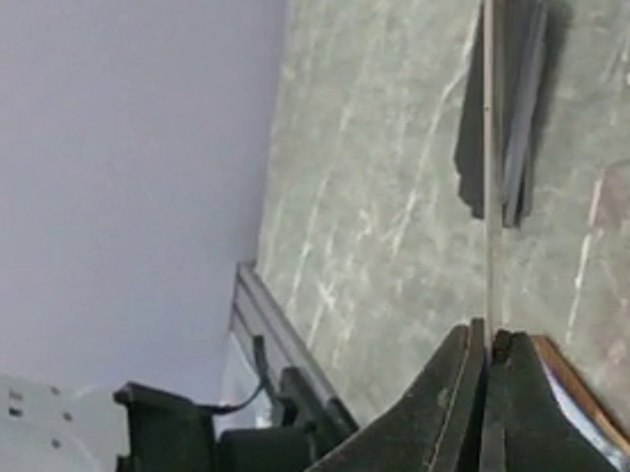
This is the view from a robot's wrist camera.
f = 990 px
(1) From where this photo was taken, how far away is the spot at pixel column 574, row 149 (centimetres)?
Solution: Roughly 39.6 cm from the viewpoint.
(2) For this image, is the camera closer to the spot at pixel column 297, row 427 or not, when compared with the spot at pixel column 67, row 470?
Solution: No
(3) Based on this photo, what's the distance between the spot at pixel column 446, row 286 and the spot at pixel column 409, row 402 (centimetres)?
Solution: My estimate is 40.6 cm.
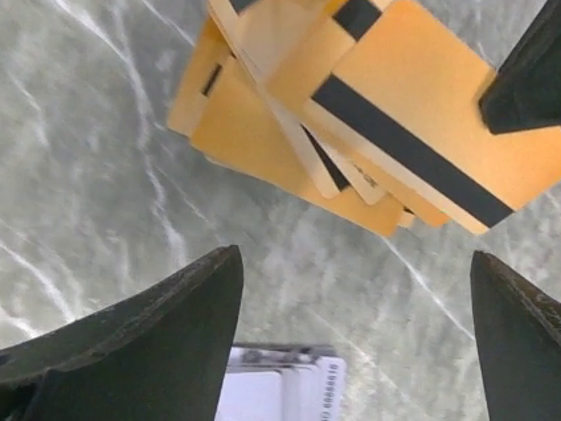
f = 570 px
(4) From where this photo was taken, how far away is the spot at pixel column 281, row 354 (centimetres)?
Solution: Roughly 23.0 cm from the viewpoint.
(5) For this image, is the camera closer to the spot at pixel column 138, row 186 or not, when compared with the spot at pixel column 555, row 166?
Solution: No
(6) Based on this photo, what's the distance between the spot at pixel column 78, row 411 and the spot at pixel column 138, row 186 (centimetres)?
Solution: My estimate is 15.2 cm.
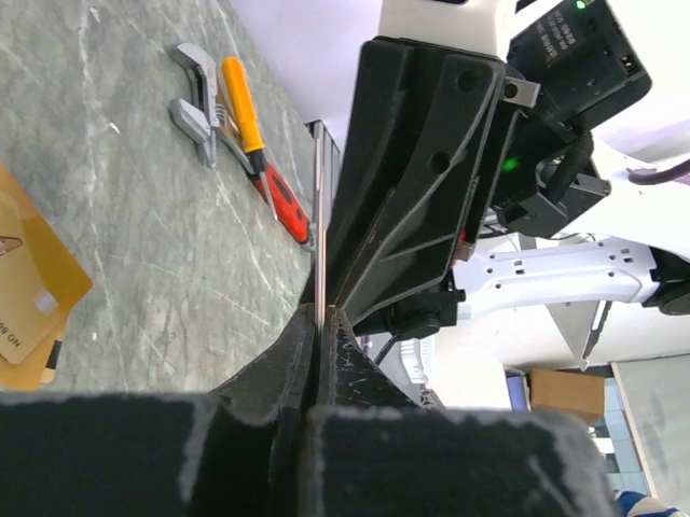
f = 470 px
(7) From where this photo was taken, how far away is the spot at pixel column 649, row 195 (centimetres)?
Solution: Roughly 35.1 cm from the viewpoint.
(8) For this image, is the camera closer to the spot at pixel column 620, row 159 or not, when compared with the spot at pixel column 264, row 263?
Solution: Yes
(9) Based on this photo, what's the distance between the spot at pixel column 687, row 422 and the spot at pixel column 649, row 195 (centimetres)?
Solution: My estimate is 257.4 cm.
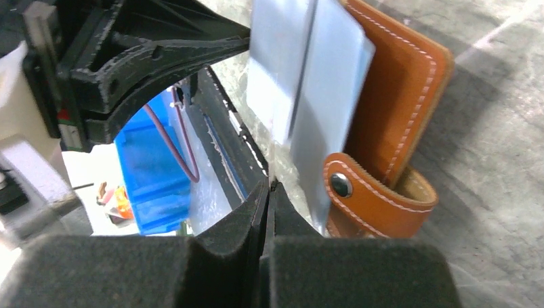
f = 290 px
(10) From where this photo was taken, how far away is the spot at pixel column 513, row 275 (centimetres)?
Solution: Roughly 9.2 cm from the viewpoint.
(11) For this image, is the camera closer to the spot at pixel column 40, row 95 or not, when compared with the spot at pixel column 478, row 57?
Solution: No
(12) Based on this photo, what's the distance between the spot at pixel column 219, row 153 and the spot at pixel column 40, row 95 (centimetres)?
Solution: My estimate is 22.4 cm.
